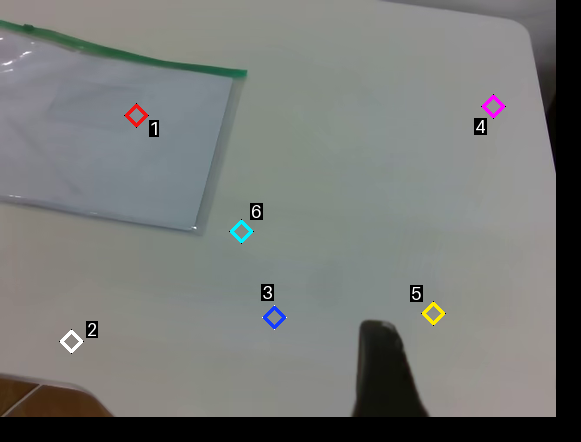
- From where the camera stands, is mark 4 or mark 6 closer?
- mark 6
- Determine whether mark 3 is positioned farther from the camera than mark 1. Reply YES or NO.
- NO
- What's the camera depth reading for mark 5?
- 0.495 m
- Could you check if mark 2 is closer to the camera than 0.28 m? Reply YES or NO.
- NO
